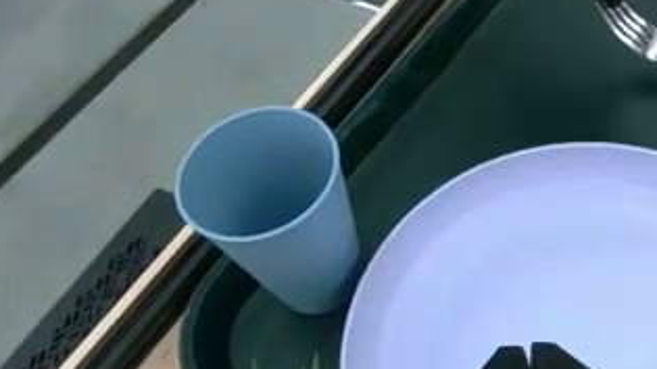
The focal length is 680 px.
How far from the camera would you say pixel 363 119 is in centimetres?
47.8

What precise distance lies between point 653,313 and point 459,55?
0.833ft

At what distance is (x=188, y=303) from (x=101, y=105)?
172.7 centimetres

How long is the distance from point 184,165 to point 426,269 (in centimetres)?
14.1

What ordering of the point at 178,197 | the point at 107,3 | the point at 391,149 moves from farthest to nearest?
the point at 107,3 > the point at 391,149 > the point at 178,197

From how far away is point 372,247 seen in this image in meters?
0.43

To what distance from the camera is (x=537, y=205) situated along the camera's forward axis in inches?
15.41

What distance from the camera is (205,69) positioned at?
204.2 cm

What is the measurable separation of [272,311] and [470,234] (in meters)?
0.13

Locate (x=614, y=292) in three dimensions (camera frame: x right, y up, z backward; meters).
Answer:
(0.159, -0.060, -0.353)

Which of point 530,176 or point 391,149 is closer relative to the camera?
point 530,176

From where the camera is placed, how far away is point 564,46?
49.0 cm

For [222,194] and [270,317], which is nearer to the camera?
[222,194]

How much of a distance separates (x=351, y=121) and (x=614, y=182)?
0.603 feet

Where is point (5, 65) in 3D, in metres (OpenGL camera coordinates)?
(-0.943, 0.344, -2.285)

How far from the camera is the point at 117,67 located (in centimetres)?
214.5

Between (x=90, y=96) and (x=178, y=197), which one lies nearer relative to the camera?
(x=178, y=197)

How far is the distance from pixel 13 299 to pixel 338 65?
1.42m

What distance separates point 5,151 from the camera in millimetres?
2043

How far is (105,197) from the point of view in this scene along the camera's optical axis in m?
1.83

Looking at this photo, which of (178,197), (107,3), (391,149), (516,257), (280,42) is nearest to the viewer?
(178,197)

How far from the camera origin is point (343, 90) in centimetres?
49.9

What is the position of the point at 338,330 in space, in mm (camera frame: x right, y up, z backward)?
(7, -86, -400)
